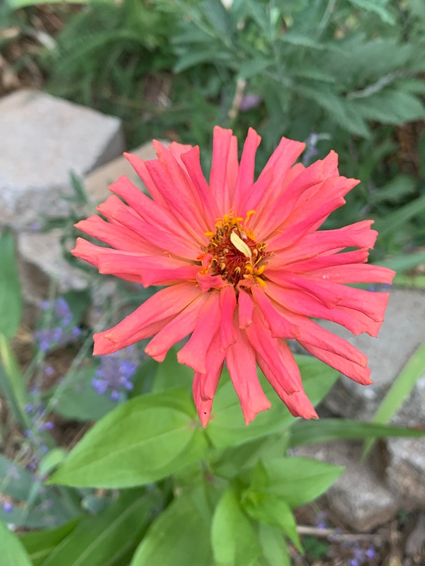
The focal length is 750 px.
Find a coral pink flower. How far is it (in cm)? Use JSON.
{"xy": [237, 268], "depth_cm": 24.6}
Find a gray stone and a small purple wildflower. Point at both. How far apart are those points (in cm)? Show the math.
Gray stone: pixel (354, 487), depth: about 38.6 cm
Small purple wildflower: pixel (114, 376), depth: about 31.9 cm
Offset in the image plane: about 13.2 cm
Depth offset = 38.6 - 31.9 = 6.7 cm
Distance = sqrt(offset in the image plane^2 + depth offset^2) = sqrt(13.2^2 + 6.7^2) = 14.8 cm
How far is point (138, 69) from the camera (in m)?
0.52
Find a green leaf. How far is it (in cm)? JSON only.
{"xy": [137, 444], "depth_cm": 26.8}
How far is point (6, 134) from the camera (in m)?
0.48
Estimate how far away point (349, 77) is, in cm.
33.5
